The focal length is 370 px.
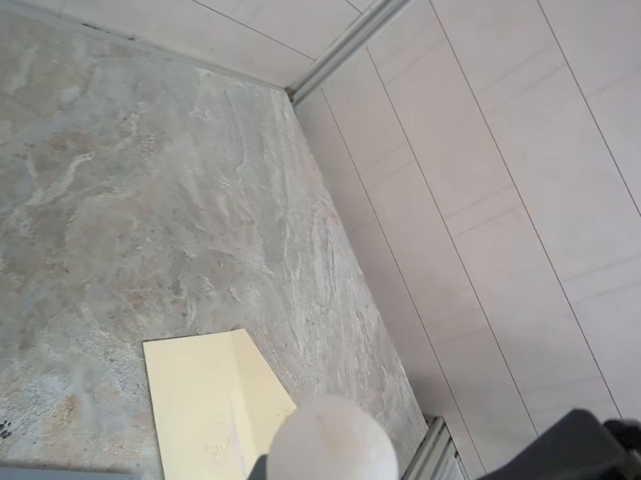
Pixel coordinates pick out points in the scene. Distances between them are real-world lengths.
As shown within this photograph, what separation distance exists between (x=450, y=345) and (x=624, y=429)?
622 millimetres

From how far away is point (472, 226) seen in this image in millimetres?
698

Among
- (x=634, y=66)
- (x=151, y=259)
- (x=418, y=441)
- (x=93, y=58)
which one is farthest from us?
(x=418, y=441)

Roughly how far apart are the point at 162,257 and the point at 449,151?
0.54 m

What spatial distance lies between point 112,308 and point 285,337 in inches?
9.17

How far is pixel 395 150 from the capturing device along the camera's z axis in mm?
761

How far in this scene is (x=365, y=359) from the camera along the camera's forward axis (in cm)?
64.0

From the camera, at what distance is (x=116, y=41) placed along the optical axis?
1.643 feet

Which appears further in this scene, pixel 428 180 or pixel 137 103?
pixel 428 180

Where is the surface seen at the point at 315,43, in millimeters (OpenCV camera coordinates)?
(-13, -357, 749)

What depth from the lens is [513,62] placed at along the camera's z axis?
0.64m

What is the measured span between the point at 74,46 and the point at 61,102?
0.09 m

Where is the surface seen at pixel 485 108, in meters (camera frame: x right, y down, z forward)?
(0.288, -0.213, 0.665)

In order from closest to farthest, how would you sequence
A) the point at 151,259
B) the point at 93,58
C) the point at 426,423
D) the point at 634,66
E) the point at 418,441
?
1. the point at 151,259
2. the point at 93,58
3. the point at 634,66
4. the point at 418,441
5. the point at 426,423

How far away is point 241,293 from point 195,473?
20.5 cm

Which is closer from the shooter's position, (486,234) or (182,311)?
(182,311)

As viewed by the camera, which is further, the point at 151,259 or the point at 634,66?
the point at 634,66

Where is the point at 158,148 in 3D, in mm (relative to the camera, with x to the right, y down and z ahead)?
(-209, -108, 479)

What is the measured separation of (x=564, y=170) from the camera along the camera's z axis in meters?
0.61

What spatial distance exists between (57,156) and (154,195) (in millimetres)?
100

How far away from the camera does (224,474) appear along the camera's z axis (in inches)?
14.54

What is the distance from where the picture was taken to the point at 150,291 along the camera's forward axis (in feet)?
1.29

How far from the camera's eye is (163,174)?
1.543ft
